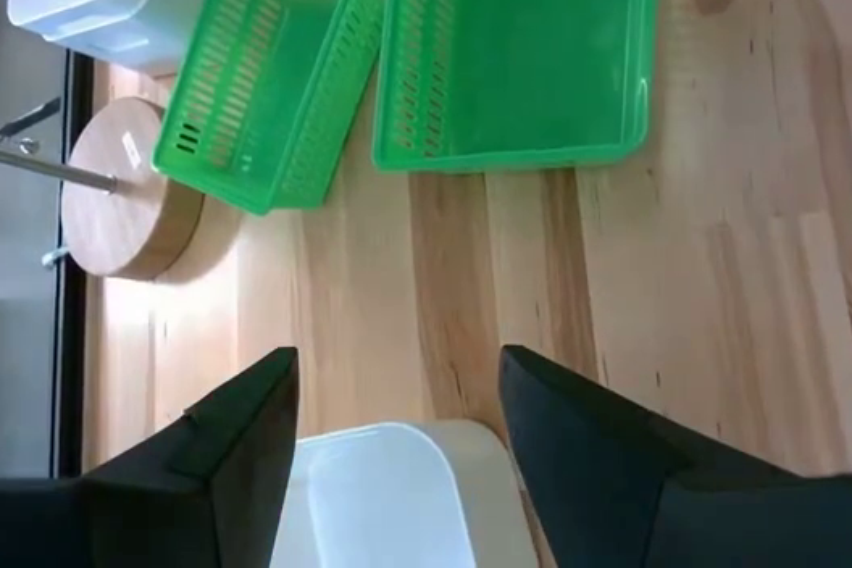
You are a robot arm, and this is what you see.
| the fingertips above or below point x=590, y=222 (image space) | below |
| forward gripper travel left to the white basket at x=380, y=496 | 0.135 m |
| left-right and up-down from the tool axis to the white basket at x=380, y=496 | right by 0.001 m; down by 0.155 m |
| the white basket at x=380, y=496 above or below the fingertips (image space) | below |
